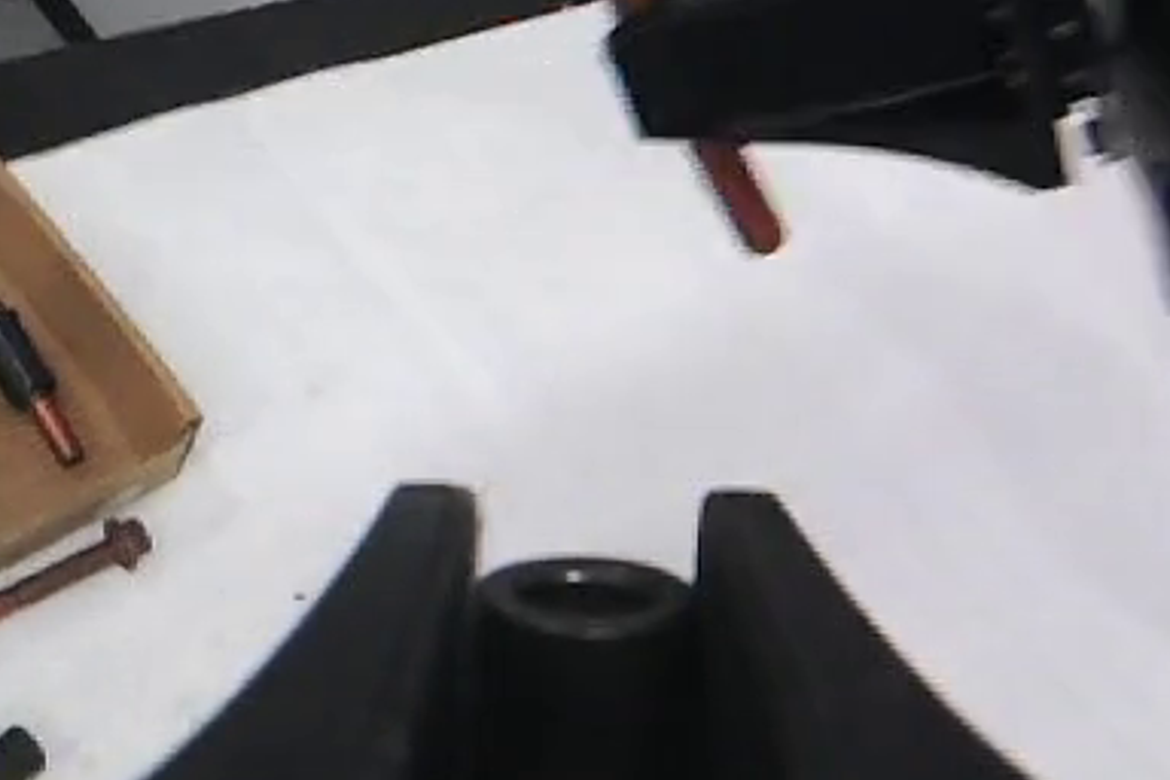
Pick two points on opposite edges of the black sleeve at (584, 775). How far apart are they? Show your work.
Physical span ≈ 1.5 cm
Edges: (472, 771), (688, 779)
Span in the image = √((688 - 472)² + (779 - 771)²) = 216 px
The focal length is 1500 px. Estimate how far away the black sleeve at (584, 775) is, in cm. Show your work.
Depth = focal length · physical span / span in the image = 1500 · 1.5 / 216 = 10.4 cm
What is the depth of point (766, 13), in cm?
24.0
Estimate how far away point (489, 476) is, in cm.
61.8
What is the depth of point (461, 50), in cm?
79.1
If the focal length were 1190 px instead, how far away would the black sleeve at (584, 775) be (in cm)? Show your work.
Depth = focal length · physical span / span in the image = 1190 · 1.5 / 216 = 8.3 cm
